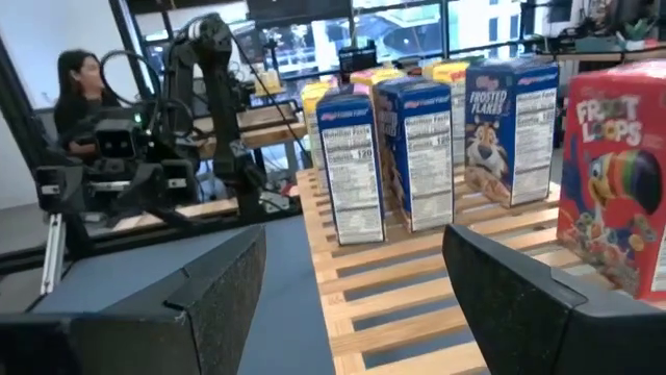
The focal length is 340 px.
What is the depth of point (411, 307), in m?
0.219
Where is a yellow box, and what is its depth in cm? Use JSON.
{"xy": [442, 72], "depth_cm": 38.1}
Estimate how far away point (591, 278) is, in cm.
20.8
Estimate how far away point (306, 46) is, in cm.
401.6
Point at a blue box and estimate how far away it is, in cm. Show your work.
Position in the image: (346, 118)
Opposite edges: (326, 169), (378, 162)
Apparent span = sqrt((378 - 326)**2 + (169 - 162)**2) = 52 px
Real span ~ 3.9 cm
Depth = focal length * real span / apparent span = 340 * 3.9 / 52 = 25.5 cm
